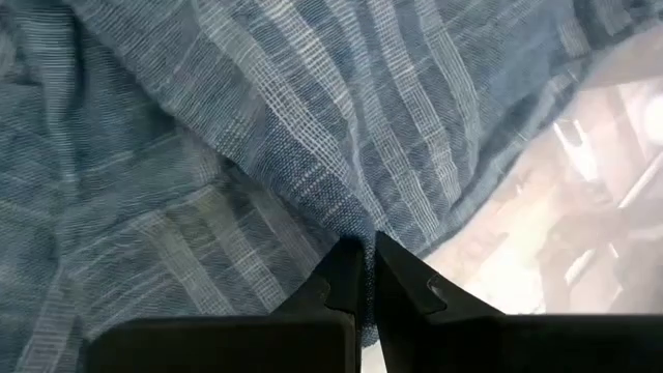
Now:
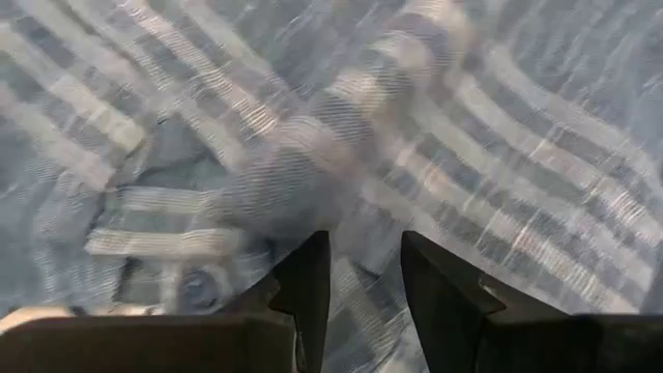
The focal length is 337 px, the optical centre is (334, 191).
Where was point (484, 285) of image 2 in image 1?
on the gripper
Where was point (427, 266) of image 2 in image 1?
on the gripper
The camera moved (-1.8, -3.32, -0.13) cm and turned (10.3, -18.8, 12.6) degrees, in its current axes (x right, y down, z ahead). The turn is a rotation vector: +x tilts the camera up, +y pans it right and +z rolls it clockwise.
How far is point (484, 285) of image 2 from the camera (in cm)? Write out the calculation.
Match in image 1: it moves with the camera, so can't triangulate
Depth ≈ 6.9 cm
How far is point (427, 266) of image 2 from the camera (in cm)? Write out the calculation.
Match in image 1: it moves with the camera, so can't triangulate
Depth ≈ 8.2 cm
